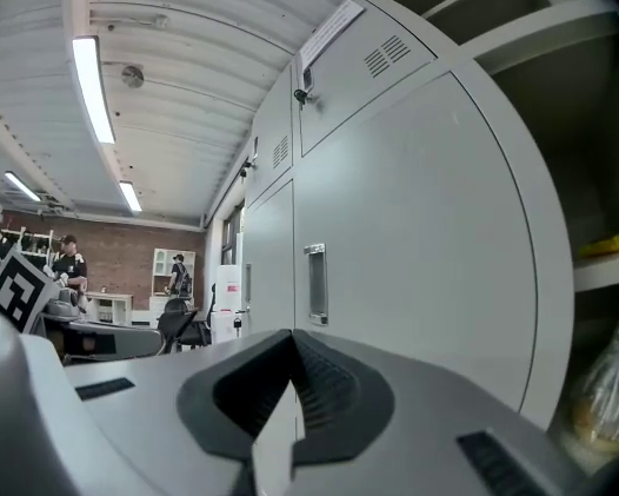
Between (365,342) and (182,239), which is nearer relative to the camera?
(365,342)

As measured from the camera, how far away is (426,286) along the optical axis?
0.140m

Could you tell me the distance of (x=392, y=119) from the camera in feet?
0.559

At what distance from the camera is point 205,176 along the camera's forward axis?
2552mm

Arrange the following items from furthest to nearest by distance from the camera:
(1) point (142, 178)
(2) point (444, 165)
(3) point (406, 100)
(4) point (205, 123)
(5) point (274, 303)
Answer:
(1) point (142, 178), (4) point (205, 123), (5) point (274, 303), (3) point (406, 100), (2) point (444, 165)

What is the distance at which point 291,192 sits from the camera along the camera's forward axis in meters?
0.329

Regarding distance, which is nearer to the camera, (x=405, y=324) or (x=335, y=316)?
(x=405, y=324)

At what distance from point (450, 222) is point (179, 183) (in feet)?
11.967

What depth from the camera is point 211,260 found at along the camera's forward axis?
138.25 inches

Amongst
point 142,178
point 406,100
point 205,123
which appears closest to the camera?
point 406,100

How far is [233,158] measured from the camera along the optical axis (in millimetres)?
2224

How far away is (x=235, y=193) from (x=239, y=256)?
1069 mm

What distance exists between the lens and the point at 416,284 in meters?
0.147

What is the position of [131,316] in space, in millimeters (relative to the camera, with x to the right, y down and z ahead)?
(-4138, 1661, 2858)

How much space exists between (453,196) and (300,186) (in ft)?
0.769

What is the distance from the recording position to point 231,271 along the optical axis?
1.658 meters

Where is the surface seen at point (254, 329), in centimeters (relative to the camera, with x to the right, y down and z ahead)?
(-13.3, 20.4, 40.7)

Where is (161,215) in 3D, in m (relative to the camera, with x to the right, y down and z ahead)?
(-3.640, -0.814, 3.510)

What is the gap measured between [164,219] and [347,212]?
16.216 ft

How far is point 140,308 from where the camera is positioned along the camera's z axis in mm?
3034

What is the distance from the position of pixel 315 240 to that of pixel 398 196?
0.129 m

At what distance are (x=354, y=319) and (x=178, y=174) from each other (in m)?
3.353

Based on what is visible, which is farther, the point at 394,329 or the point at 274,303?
the point at 274,303
